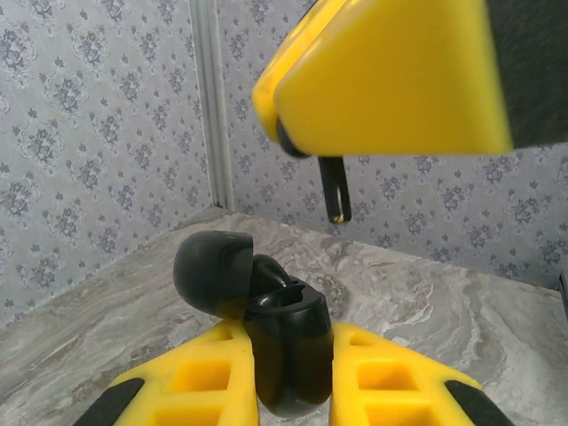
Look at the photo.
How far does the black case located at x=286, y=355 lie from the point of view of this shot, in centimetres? 7.4 centimetres.
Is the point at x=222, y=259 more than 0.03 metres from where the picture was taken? yes
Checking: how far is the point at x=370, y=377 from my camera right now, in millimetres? Roughly 69 millimetres from the viewpoint.
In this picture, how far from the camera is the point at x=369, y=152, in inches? Its depth is about 2.6 inches.
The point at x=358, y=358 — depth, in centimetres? The depth is 6.9 centimetres.
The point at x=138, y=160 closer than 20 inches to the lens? no
